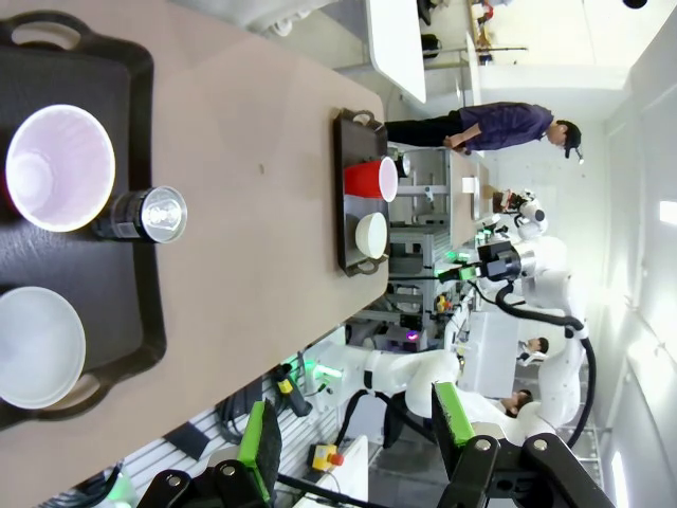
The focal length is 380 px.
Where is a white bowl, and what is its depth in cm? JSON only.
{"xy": [43, 346], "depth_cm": 31.7}
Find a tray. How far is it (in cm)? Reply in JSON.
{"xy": [107, 279], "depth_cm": 41.6}
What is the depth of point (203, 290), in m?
0.598
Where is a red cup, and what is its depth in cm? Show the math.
Pixel: (372, 179)
Opposite edges: (370, 161), (370, 197)
Size in pixels = 197 - 161 = 36 px
Real size ≈ 9.2 cm
Depth = focal length × real size / size in pixels = 380 × 9.2 / 36 = 97.1 cm
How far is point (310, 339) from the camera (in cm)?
92.5
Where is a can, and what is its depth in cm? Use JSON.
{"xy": [142, 206], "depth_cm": 35.7}
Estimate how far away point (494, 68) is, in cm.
439.7
